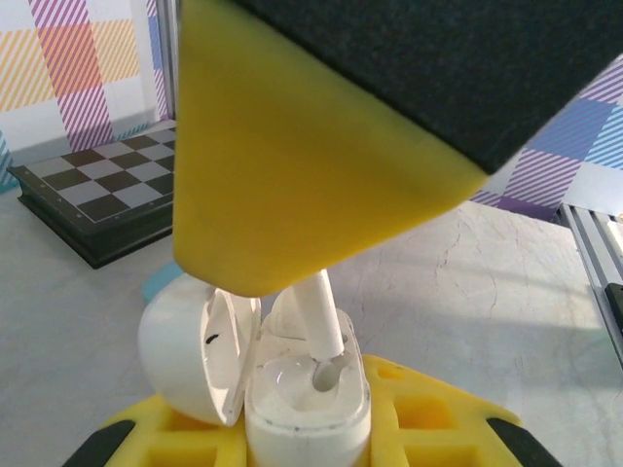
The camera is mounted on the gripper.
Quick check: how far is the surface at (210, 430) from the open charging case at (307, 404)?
1.6 cm

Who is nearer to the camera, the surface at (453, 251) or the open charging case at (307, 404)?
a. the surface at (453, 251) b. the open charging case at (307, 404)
b

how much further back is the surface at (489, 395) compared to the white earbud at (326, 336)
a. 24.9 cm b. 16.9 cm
a

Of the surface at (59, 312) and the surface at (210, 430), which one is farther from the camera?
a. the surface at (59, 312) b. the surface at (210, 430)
a

